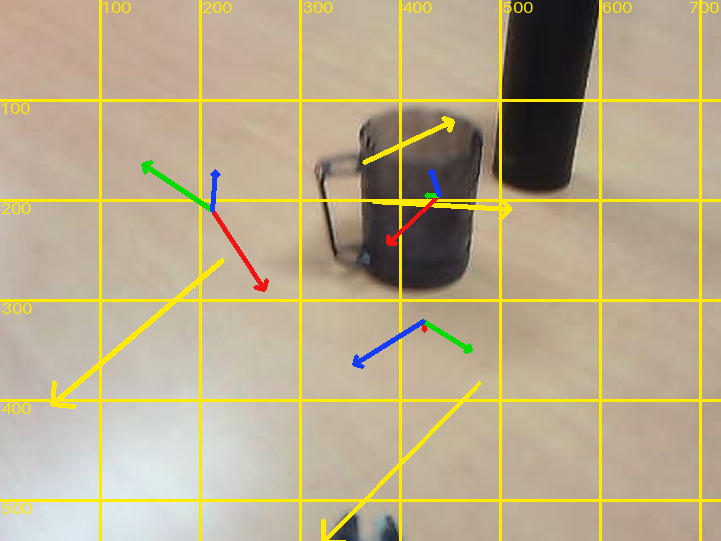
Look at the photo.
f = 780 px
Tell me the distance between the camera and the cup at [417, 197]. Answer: Roughly 45.6 cm from the viewpoint.
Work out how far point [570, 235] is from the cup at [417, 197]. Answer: My estimate is 15.4 cm.
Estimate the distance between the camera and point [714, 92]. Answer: Roughly 75.4 cm.
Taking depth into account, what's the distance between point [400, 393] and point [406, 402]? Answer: roughly 0.7 cm
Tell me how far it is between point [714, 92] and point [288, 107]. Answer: 42.7 cm
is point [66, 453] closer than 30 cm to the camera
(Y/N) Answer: N
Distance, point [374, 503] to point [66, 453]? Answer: I get 15.4 cm.
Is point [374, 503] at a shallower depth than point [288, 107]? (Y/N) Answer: Y
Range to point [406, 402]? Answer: The depth is 42.6 cm.
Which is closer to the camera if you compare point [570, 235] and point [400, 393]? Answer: The closer one is point [400, 393].
